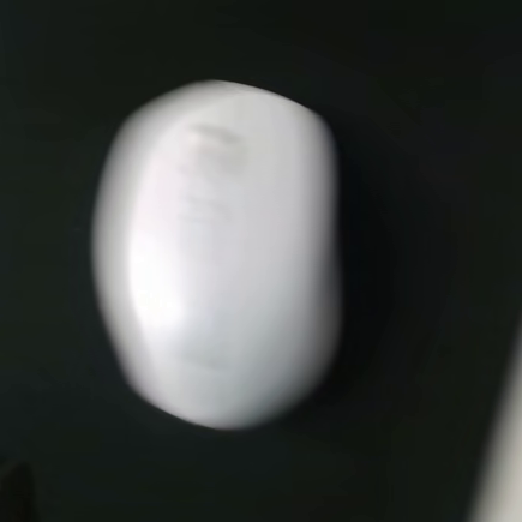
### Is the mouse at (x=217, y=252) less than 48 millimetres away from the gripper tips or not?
No

